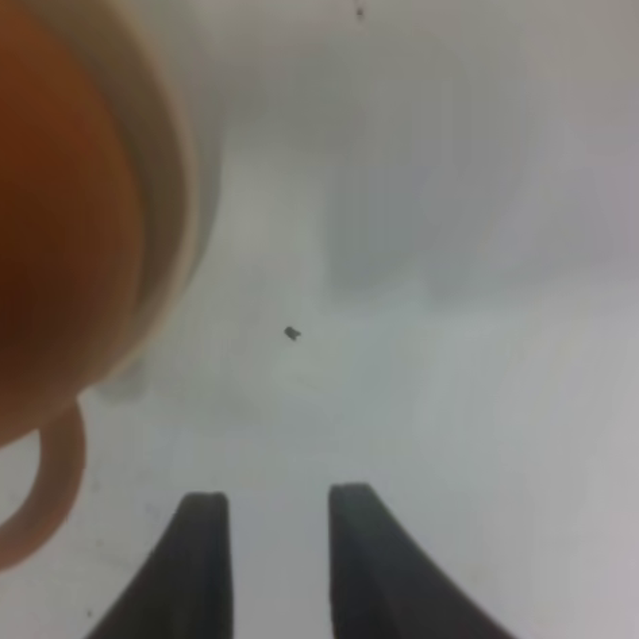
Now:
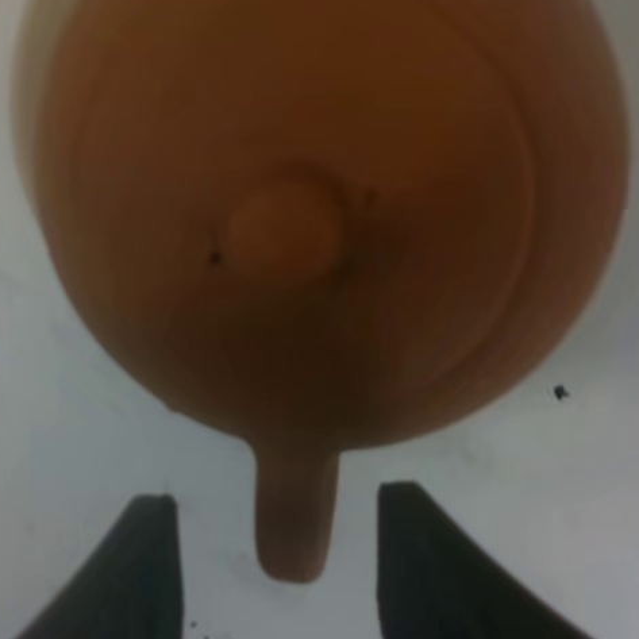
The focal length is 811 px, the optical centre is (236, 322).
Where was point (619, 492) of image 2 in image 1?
[372, 408]
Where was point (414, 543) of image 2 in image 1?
on the gripper
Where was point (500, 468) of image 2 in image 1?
[260, 412]
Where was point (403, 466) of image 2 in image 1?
[179, 431]
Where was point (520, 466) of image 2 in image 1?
[277, 406]
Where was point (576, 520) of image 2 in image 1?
[347, 443]
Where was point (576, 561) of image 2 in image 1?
[365, 480]
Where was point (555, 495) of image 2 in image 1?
[319, 424]
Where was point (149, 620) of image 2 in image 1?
on the gripper
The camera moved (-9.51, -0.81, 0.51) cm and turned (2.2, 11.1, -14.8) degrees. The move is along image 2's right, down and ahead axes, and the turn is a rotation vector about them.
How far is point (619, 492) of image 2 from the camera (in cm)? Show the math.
Match in image 1: (372, 408)
Lens distortion: small
With the camera's turn undone = (372, 408) rotated by (-2.2, -11.1, 14.8) degrees = (185, 450)
Shift in x = 185 - 619 = -434 px
Pixels from centre = 185 - 236 = -51 px
Depth = (focal length × move right - pixels from centre × move ahead) / shift = (811 × (-9.51) - (-51) × 0.51) / (-434) = (-7712.61 - (-26.01)) / (-434) = -7686.6 / (-434) = 17.7 cm
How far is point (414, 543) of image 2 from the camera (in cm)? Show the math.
Match in image 1: it moves with the camera, so can't triangulate
Depth ≈ 9.7 cm
